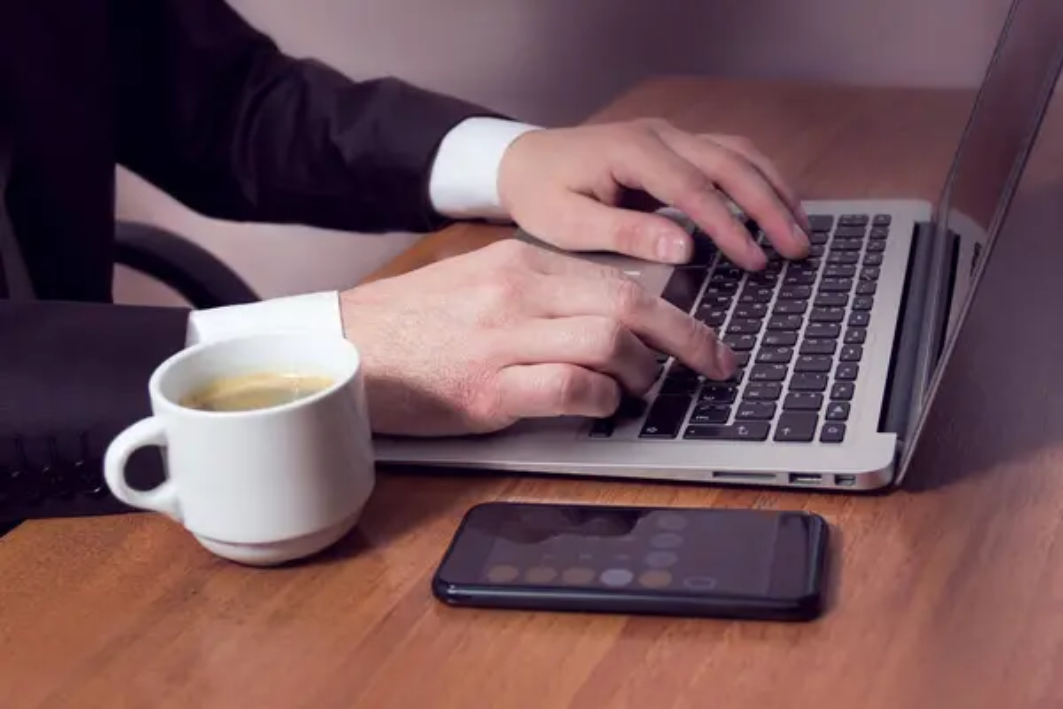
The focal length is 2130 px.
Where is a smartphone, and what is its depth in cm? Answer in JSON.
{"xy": [638, 562], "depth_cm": 75.2}
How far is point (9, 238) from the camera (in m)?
1.16
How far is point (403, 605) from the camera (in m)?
0.76
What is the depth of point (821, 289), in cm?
96.0
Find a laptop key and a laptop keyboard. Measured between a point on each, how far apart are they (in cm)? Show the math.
Laptop key: pixel (729, 431), depth ≈ 81.7 cm
Laptop keyboard: pixel (775, 339), depth ≈ 90.1 cm
Gap in the image plane ≈ 4.5 cm
Depth gap = 90.1 - 81.7 = 8.4 cm
Total distance = √(gap in the image plane² + depth gap²) = √(4.5² + 8.4²) = 9.5 cm
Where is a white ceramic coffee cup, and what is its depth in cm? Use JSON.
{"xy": [257, 451], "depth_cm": 74.9}
